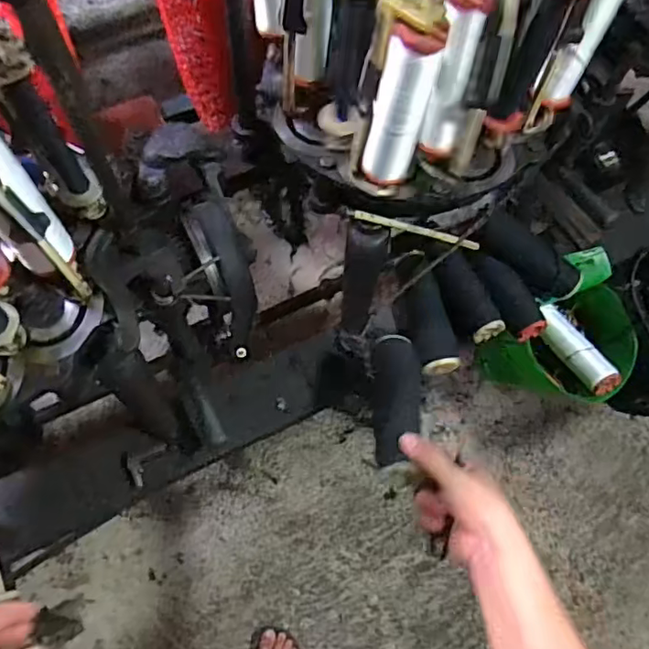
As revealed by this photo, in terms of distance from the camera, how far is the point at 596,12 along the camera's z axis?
509mm

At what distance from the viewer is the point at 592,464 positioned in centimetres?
130.7

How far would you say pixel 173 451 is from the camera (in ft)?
2.126

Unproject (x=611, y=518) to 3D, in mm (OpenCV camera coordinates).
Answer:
(626, 423, 1271)

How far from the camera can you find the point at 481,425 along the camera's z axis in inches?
53.04

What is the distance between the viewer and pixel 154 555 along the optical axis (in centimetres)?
122.0

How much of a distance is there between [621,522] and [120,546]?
107.7 centimetres

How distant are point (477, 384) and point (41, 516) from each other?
991mm

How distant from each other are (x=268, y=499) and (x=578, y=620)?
69.6cm

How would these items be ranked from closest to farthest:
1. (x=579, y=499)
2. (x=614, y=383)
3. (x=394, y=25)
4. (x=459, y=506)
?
(x=394, y=25), (x=459, y=506), (x=614, y=383), (x=579, y=499)

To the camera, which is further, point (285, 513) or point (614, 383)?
point (285, 513)

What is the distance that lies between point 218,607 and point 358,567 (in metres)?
0.298

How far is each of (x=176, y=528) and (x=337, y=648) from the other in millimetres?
411

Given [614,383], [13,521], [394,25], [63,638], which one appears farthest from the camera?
[63,638]

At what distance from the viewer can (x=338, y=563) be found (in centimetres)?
122.5

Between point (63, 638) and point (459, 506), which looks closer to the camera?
point (459, 506)

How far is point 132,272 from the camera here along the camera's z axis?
0.499m

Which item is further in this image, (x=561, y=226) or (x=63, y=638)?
(x=63, y=638)

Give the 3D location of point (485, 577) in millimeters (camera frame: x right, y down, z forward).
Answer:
(127, 199, 458)

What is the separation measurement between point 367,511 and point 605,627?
53.9 centimetres

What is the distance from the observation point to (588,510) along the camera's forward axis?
127.6cm

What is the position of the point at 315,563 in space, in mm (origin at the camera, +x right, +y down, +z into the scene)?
(-19, 503, 1224)

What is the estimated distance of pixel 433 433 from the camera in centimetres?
134.7
